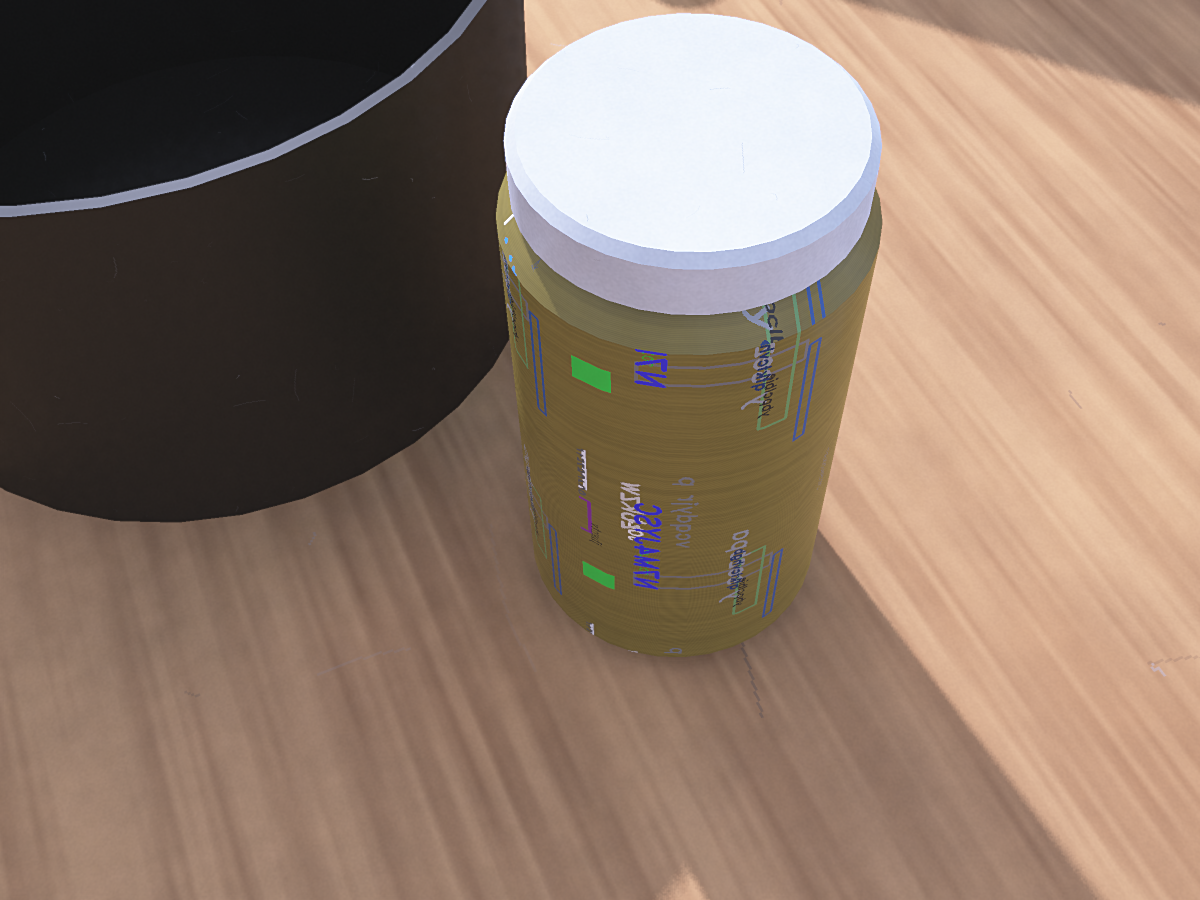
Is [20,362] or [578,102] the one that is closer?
[578,102]

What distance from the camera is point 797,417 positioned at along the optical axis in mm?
250

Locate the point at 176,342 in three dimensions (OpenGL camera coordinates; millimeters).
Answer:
(-94, 24, -291)

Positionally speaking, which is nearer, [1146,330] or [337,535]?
[337,535]

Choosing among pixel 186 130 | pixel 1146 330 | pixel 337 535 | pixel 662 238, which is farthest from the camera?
pixel 186 130

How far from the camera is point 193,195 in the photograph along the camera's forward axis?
260 millimetres

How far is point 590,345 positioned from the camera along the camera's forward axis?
230mm

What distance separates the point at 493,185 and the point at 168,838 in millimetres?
175

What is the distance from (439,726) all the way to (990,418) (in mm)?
173

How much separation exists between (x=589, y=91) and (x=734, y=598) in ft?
0.398

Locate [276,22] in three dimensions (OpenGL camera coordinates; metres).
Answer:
(-0.110, 0.146, -0.446)

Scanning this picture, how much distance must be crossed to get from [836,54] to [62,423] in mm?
289

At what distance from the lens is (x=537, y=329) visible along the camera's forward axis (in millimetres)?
240

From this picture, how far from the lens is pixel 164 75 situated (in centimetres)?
45.2

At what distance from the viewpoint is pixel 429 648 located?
32.6 cm

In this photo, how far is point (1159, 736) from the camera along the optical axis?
0.309 meters

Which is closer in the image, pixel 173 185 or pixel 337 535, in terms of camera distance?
pixel 173 185

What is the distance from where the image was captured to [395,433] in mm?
354

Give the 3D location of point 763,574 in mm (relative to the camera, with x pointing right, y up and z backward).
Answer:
(37, -28, -295)

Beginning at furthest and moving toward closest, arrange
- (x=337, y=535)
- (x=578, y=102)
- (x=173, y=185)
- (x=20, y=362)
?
(x=337, y=535) → (x=20, y=362) → (x=173, y=185) → (x=578, y=102)

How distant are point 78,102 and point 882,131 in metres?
0.272

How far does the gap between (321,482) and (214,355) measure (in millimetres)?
63

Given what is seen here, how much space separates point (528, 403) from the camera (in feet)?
0.875
